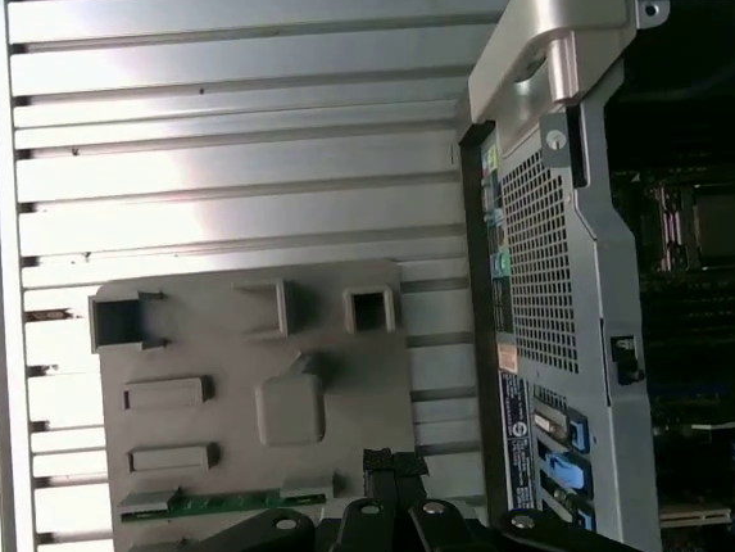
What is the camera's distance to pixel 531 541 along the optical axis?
0.10 metres

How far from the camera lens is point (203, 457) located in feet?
1.12

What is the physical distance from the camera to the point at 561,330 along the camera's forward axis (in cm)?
24.6

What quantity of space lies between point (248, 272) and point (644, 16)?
273 mm

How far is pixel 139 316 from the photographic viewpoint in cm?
35.6

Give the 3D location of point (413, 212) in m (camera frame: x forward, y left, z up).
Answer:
(0.374, -0.034, 0.046)

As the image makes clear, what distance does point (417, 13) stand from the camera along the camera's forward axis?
0.38 m

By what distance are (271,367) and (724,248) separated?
32.9 cm

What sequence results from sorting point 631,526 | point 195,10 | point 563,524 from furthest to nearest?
1. point 195,10
2. point 631,526
3. point 563,524

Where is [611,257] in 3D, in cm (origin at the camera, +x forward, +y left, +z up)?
(20.5, -9.8, 0.8)

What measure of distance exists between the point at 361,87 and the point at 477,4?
109 mm

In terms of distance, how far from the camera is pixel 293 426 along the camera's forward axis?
0.727 ft

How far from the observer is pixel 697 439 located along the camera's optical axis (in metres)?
0.35

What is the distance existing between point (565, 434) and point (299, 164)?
9.80 inches

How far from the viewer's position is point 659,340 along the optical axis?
0.36 metres

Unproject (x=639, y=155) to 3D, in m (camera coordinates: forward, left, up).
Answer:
(0.362, -0.194, 0.086)

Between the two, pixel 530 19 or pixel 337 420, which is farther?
pixel 337 420

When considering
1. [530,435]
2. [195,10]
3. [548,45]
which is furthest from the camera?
[195,10]

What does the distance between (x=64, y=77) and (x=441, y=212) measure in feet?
0.97

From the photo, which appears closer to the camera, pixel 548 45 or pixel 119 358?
pixel 548 45

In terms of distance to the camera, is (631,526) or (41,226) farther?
(41,226)

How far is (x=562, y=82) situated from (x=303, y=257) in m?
0.21

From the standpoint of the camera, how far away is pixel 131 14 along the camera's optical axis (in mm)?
373
